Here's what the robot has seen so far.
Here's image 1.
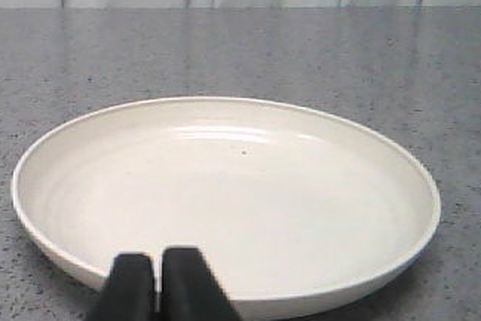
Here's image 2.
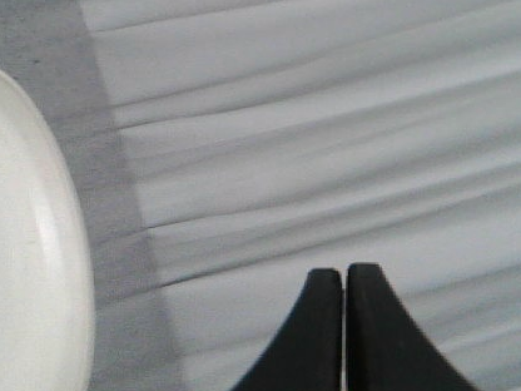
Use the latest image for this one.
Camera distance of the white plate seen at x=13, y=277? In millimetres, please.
380 millimeters.
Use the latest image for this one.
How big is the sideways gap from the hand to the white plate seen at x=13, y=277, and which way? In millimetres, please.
Left 194 millimeters.
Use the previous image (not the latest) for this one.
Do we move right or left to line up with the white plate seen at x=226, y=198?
Right.
